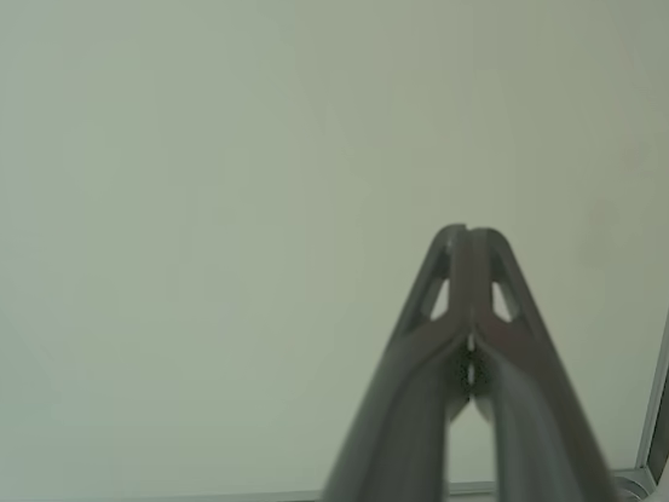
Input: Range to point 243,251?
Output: 87.6 centimeters
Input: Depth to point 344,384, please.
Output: 97.8 centimeters
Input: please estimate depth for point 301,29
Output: 71.5 centimeters
